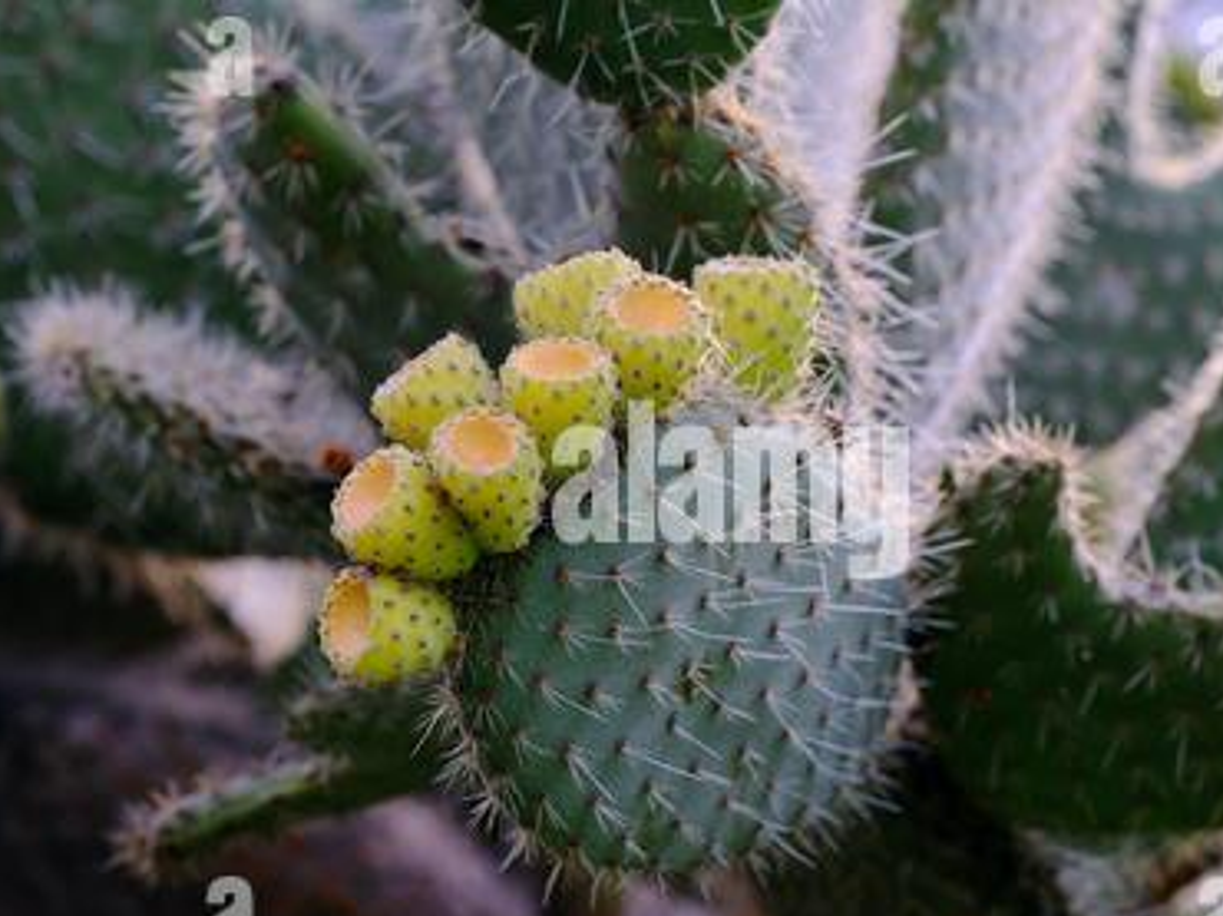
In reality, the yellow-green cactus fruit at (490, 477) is three centimetres wide.
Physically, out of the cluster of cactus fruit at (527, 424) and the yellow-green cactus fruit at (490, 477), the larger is the cluster of cactus fruit.
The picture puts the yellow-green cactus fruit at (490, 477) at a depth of one hundred three centimetres.
